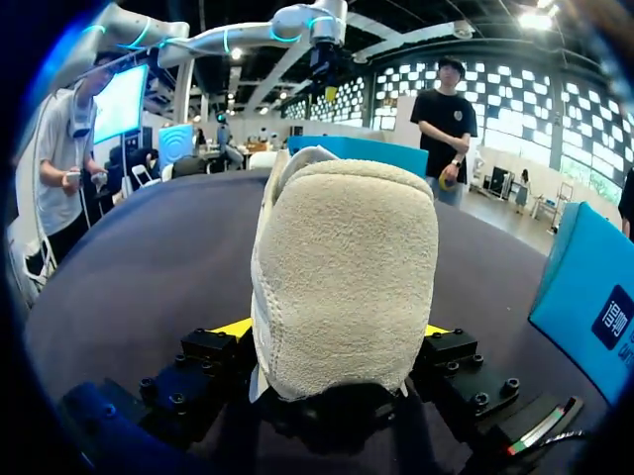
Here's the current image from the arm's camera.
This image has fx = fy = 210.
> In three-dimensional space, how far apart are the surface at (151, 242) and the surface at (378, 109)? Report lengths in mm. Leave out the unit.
7004
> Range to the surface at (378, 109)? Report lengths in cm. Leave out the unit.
550.2
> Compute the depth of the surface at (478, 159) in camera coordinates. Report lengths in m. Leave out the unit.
4.888
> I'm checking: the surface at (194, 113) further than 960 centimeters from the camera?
no
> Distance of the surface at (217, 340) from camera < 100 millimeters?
yes
